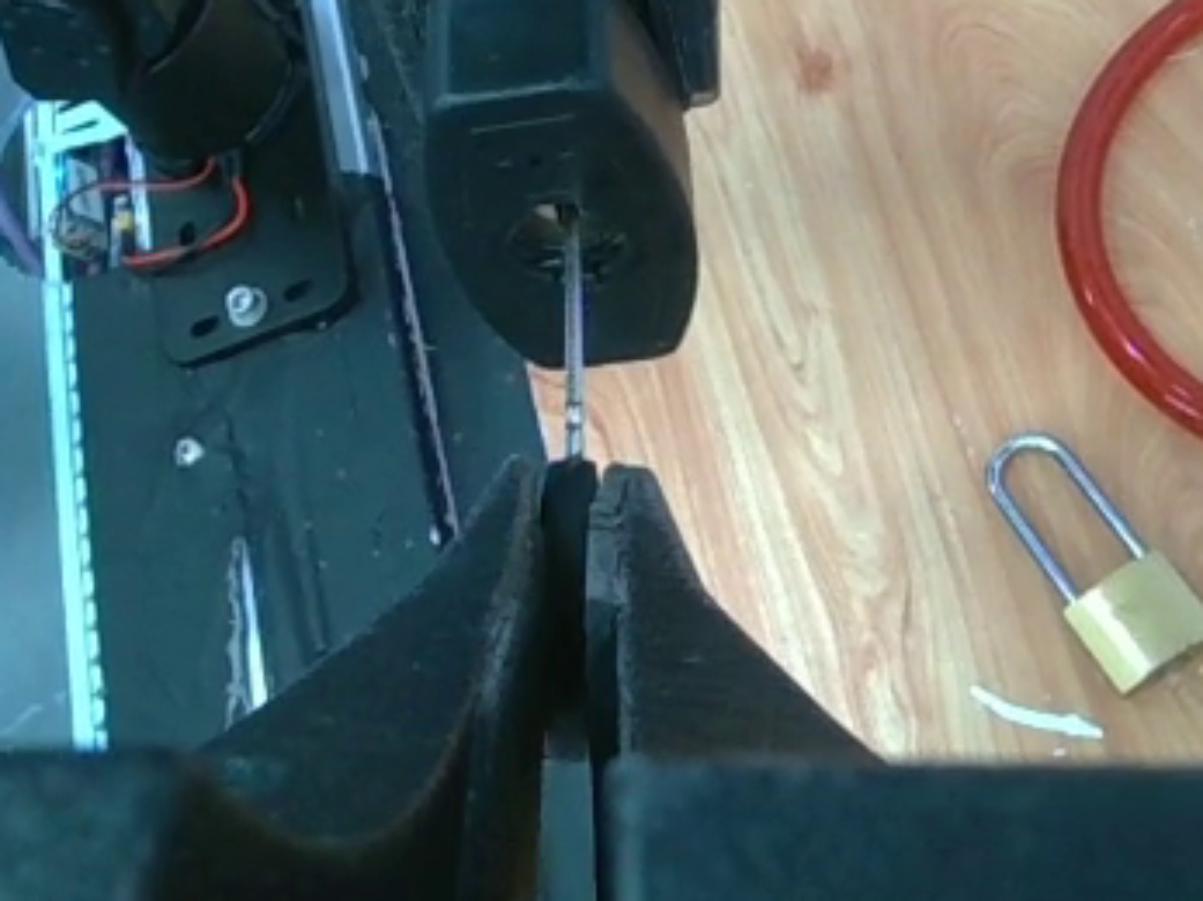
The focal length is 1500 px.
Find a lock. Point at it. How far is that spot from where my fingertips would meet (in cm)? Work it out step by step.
Where the fingertips would meet: pixel (585, 503), depth ≈ 14.9 cm
Lock: pixel (1142, 618), depth ≈ 37.0 cm
Forward = object depth − fingertip depth = 37.0 − 14.9 = 22.1 cm
Right of the fingertips ≈ 13.0 cm
Down from the fingertips ≈ 5.8 cm
Distance = √(forward² + right² + down²) = √(22.1² + 13.0² + 5.8²) = 26.3 cm
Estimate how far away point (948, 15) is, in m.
0.471
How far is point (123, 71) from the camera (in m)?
0.451
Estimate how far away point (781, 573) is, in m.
0.416
